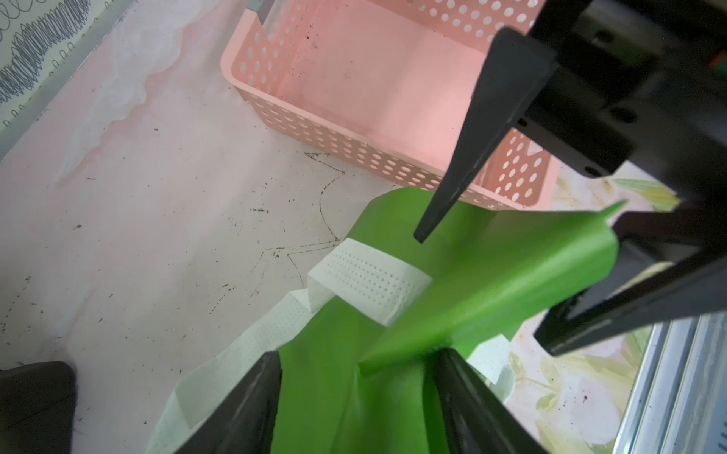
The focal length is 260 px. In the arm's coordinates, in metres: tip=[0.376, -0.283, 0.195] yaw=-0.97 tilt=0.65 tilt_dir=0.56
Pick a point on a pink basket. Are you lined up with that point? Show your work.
Pink basket: at (359, 78)
Spot straight below the gripper: (358, 364)
Offset right in the picture: about 0.007 m
Offset up in the picture: about 0.246 m
Picture right, in the arm's axes = (cos(yaw), sin(yaw)) = (cos(-0.97), sin(-0.97)) = (0.565, -0.825)
Picture up, in the arm's axes = (-sin(yaw), cos(yaw)) = (0.825, 0.565)
Move = offset right * picture right + offset up * picture up = 0.007 * (0.565, -0.825) + 0.246 * (0.825, 0.565) = (0.207, 0.133) m
Target = tip + move = (0.376, -0.283) + (0.207, 0.133) = (0.583, -0.150) m
Length of the move = sqrt(0.207^2 + 0.133^2) = 0.246 m
Lined up (within 0.02 m)? 0.246 >= 0.02, so no
